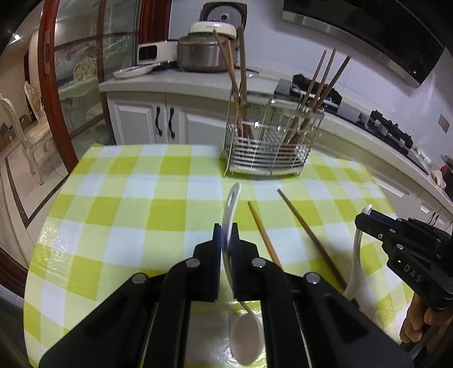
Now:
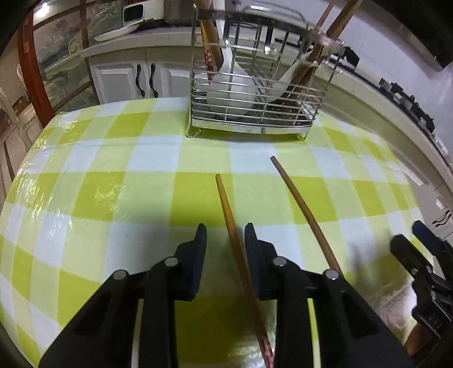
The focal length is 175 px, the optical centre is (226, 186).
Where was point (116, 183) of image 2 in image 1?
[181, 207]
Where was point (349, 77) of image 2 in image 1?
[332, 121]
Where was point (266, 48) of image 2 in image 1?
[278, 127]
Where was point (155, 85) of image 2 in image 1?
[173, 127]
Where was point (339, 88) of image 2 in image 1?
[325, 131]
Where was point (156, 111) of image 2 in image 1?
[194, 156]
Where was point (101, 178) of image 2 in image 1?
[166, 203]
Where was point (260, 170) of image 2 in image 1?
[273, 198]
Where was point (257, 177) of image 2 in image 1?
[271, 202]
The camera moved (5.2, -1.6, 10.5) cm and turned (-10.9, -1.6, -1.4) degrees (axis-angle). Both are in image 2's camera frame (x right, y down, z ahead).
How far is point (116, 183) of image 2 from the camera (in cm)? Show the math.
Match in image 1: (181, 207)
Lens distortion: too large to triangulate
Estimated depth ≈ 15.4 cm
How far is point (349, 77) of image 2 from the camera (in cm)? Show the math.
Match in image 1: (332, 121)
Lens distortion: too large to triangulate
Estimated depth ≈ 24.3 cm
